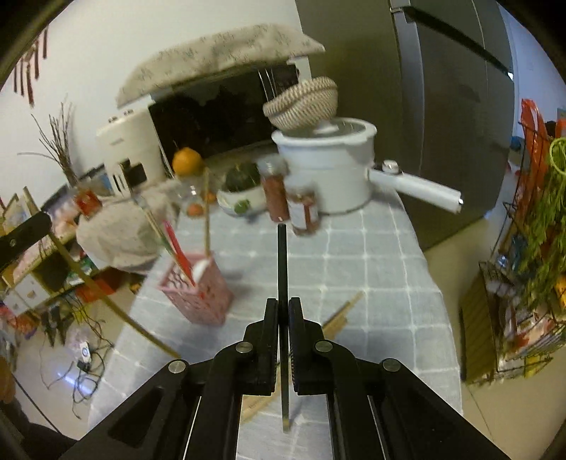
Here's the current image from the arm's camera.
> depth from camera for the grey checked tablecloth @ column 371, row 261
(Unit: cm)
36.8 centimeters
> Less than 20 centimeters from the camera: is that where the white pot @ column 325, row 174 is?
no
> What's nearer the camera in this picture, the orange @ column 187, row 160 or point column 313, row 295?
point column 313, row 295
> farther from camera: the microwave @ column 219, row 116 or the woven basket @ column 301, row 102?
the microwave
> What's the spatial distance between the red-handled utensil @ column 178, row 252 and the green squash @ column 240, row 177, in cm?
26.8 centimeters
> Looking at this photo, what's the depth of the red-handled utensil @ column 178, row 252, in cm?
31.6 centimeters
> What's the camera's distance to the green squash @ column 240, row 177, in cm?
50.6 centimeters
